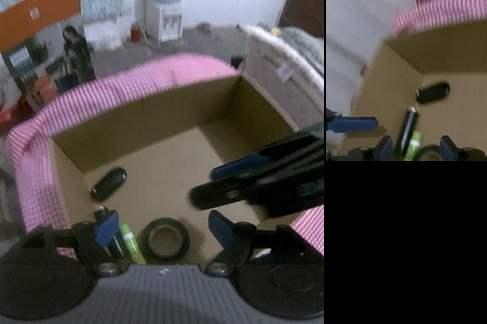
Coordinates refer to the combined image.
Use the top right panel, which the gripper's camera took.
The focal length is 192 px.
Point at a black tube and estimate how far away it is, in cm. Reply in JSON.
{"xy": [408, 130], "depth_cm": 30.4}
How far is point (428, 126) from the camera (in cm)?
30.9
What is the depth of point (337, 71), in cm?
120.1
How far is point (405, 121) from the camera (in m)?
0.315
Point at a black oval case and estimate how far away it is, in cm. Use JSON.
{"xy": [433, 91], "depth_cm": 31.2}
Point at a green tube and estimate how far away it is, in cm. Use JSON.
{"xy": [413, 147], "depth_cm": 29.1}
